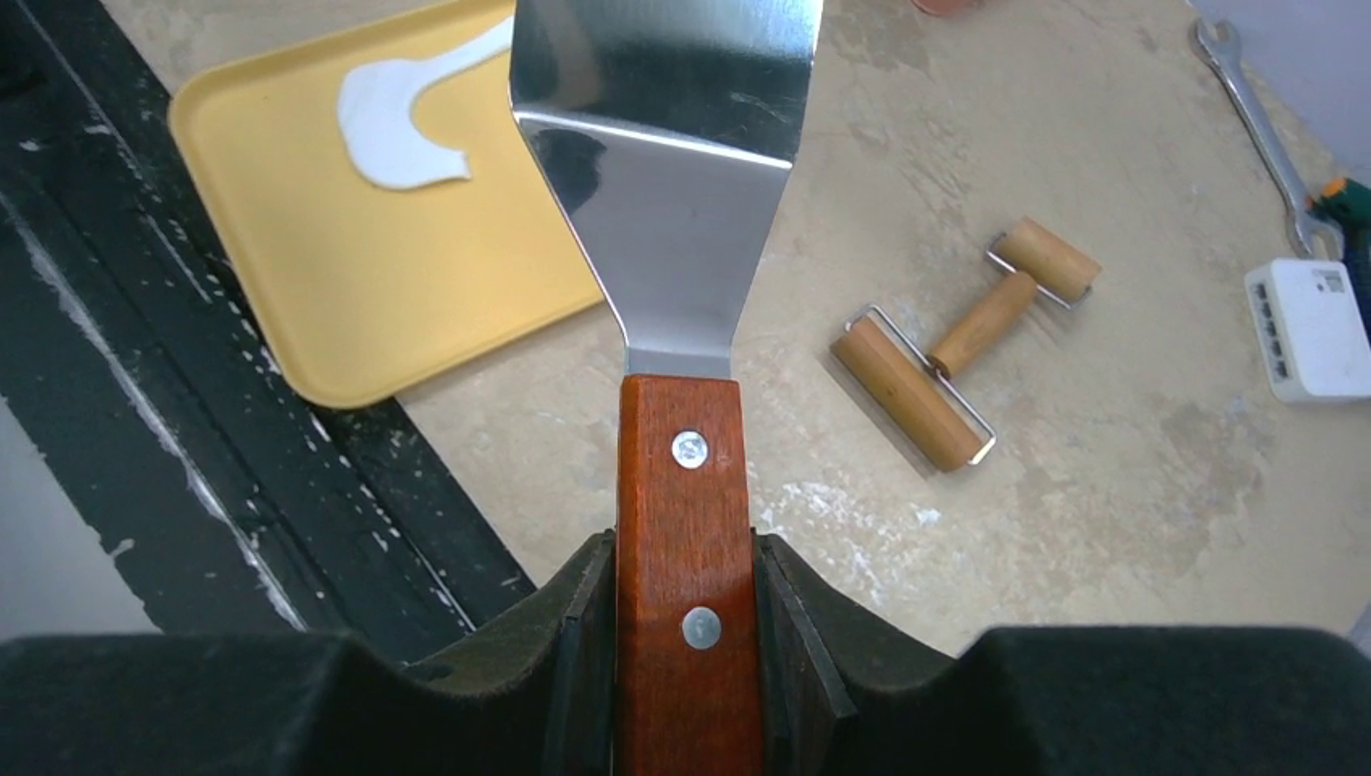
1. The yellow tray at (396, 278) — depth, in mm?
That's 399mm.
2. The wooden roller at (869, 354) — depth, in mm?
That's 417mm.
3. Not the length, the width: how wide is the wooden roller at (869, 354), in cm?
Roughly 3.2cm.
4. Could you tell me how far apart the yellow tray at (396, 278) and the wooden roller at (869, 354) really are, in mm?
It's about 277mm.
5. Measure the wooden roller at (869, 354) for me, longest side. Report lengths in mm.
I'd say 103mm.
